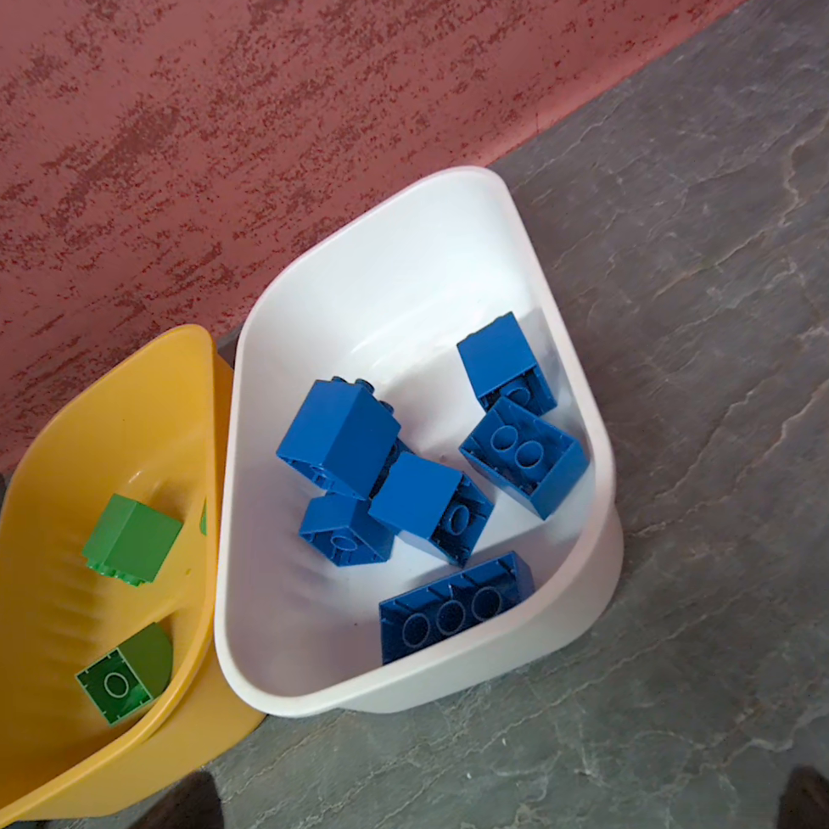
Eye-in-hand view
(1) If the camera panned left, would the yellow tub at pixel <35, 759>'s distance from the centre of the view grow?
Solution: no
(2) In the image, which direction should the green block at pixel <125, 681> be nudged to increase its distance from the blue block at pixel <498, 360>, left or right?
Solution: left
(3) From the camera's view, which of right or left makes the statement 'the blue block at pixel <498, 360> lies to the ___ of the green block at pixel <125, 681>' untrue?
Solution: left
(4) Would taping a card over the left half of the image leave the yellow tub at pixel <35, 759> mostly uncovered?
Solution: no
